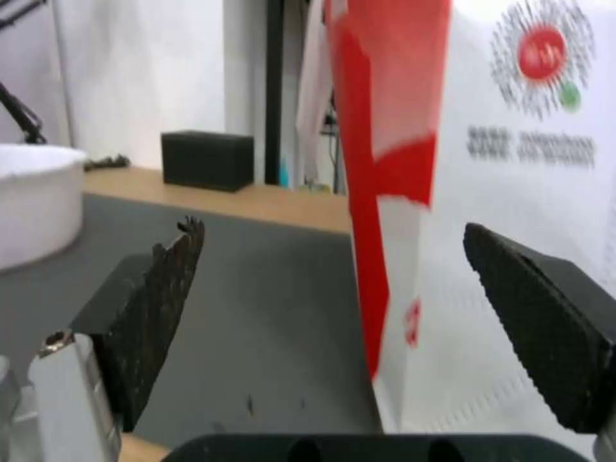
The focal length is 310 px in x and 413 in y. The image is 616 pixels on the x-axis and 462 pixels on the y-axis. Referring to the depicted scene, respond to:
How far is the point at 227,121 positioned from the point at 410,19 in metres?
0.790

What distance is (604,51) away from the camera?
164 millimetres

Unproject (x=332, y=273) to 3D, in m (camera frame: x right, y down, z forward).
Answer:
(0.040, 0.051, 0.490)

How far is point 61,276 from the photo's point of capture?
0.388 metres

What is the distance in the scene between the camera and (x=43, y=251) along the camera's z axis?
421mm

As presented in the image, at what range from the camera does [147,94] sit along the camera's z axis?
90.5cm

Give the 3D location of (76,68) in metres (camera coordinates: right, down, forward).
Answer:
(-0.705, -0.373, 0.948)

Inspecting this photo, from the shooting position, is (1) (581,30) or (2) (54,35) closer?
(1) (581,30)

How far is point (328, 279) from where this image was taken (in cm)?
47.4

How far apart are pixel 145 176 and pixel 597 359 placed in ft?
3.265

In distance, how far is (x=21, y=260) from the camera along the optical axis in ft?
1.322

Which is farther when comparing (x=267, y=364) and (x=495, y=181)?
(x=267, y=364)

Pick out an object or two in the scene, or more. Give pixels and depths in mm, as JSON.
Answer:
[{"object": "bowl", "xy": [31, 199], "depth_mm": 398}, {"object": "bag", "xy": [488, 192], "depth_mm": 186}]

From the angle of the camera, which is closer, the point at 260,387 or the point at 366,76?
the point at 366,76

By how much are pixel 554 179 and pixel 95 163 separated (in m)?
1.080

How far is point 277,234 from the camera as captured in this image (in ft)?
1.978

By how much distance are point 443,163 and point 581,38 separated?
0.275 ft

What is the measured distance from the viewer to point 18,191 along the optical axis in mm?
386
